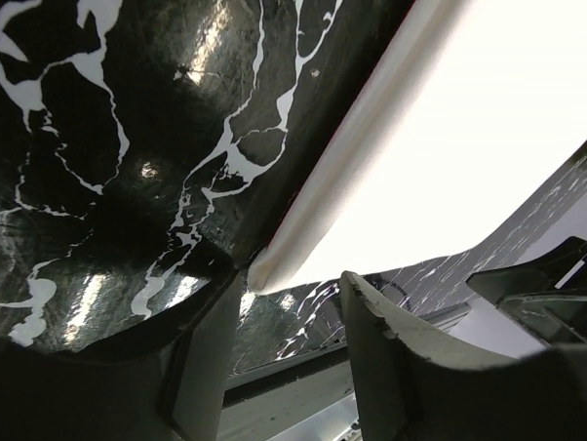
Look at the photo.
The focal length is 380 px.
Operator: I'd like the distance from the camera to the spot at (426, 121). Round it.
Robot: 13 centimeters
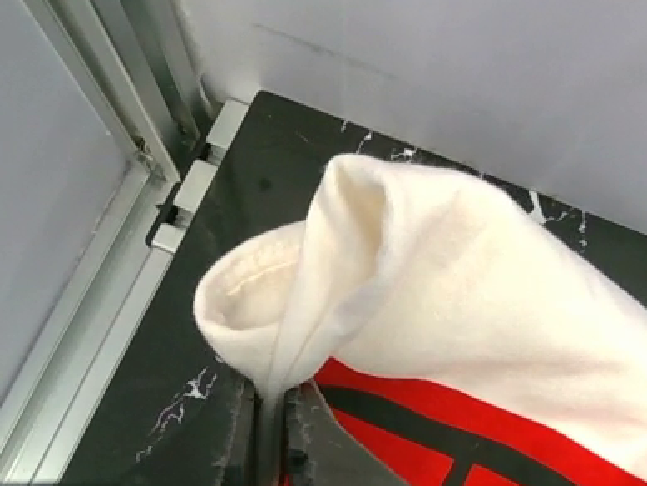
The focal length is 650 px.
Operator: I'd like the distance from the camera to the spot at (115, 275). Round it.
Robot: 24 centimeters
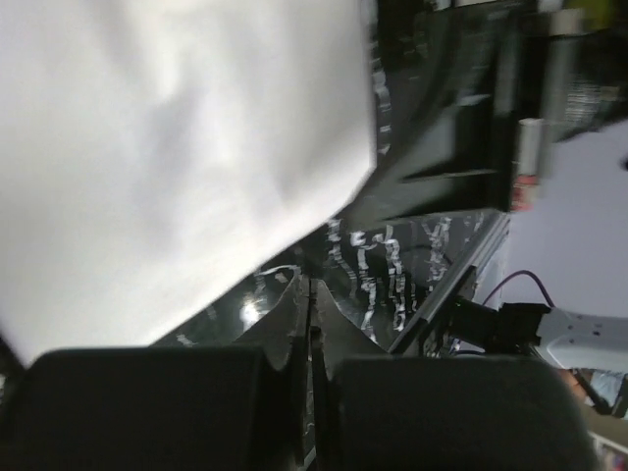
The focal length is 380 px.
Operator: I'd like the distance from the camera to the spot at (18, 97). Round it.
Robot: 14 centimeters
